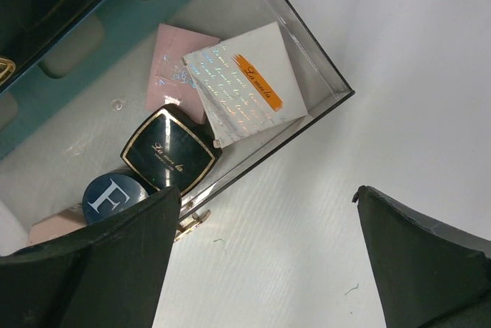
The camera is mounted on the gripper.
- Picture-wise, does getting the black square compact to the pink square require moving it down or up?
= up
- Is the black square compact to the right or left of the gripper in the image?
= left
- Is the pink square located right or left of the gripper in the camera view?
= left
